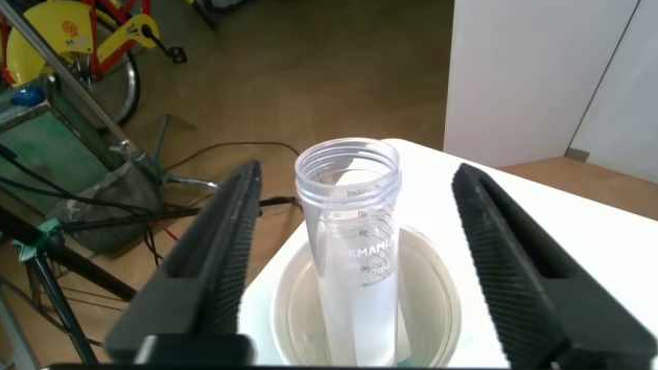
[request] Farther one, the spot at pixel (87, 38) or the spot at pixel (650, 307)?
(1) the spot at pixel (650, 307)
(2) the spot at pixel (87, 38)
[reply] (2) the spot at pixel (87, 38)
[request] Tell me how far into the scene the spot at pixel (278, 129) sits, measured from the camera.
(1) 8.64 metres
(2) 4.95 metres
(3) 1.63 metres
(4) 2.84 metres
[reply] (3) 1.63 metres
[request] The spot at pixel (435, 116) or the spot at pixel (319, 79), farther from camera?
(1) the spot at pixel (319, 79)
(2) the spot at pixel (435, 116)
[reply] (1) the spot at pixel (319, 79)
